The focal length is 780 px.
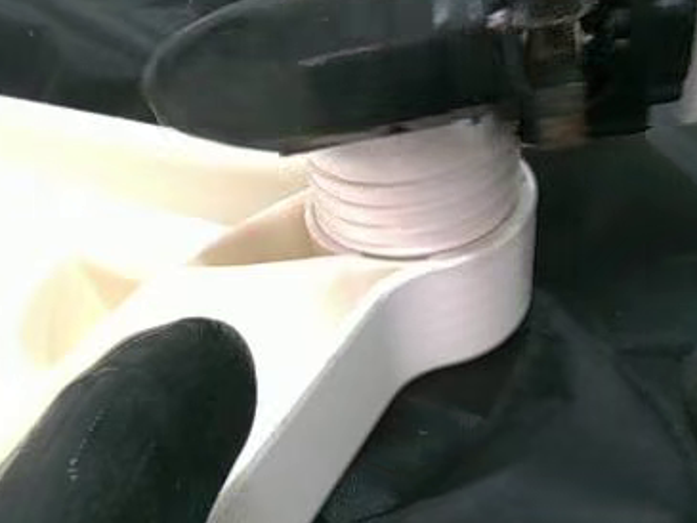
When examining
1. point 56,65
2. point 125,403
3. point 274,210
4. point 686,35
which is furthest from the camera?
point 56,65

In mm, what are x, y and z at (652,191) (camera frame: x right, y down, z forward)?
(84, -19, 213)

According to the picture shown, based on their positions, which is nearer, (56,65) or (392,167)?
(392,167)

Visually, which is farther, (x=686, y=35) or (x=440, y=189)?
(x=440, y=189)

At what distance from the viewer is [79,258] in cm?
20.9

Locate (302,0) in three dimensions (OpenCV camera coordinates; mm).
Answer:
(-7, -43, 133)

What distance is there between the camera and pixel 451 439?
17.3 cm

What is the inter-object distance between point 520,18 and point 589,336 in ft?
0.290

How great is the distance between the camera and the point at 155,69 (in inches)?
5.92

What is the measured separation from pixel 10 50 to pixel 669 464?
0.313m

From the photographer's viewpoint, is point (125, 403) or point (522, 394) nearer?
point (125, 403)

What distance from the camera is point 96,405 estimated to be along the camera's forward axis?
73 millimetres

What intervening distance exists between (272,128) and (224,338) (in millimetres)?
60

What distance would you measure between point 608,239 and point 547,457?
69mm

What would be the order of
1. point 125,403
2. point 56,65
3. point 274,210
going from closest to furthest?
point 125,403 → point 274,210 → point 56,65

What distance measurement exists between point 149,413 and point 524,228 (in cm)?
12.1

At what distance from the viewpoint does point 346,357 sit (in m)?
0.158

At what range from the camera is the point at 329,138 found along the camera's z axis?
0.473 feet

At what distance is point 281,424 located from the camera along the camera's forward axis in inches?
5.63

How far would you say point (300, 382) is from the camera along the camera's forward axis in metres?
0.149

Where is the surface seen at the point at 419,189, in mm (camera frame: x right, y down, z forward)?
(15, -15, 162)

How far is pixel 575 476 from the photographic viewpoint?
0.156 m

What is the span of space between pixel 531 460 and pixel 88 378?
4.35 inches
